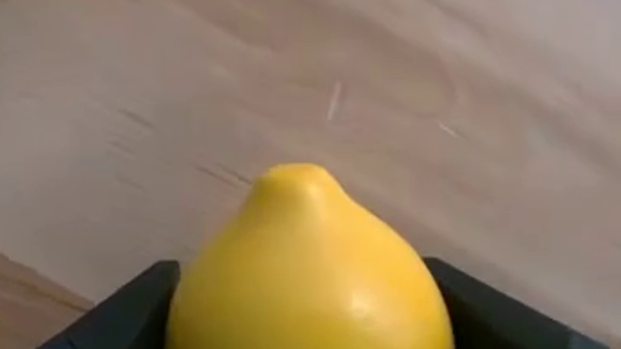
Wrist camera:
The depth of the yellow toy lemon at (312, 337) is 2.8 in.
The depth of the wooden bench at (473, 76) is 4.6 in.
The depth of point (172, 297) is 3.5 in.
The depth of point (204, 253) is 3.3 in.
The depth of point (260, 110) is 4.4 in.
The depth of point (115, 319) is 3.1 in.
